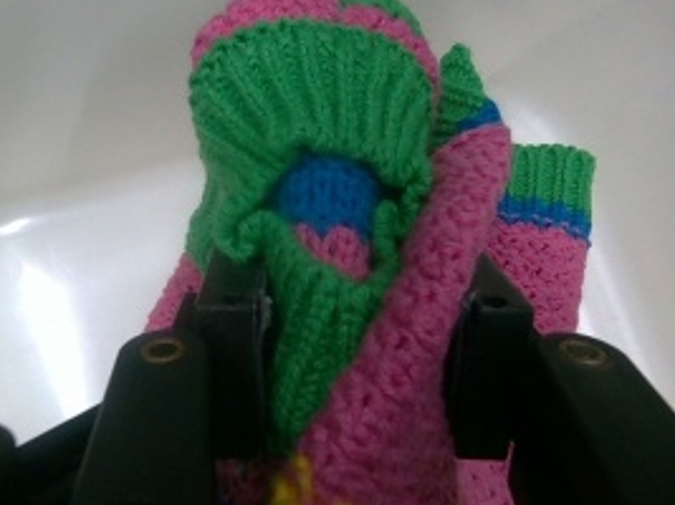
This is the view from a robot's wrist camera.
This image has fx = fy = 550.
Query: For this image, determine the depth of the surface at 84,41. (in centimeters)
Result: 11.7cm
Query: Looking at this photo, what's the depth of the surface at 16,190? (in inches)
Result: 6.4in
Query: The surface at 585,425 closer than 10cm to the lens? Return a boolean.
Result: true
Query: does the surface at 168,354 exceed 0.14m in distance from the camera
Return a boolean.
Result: false
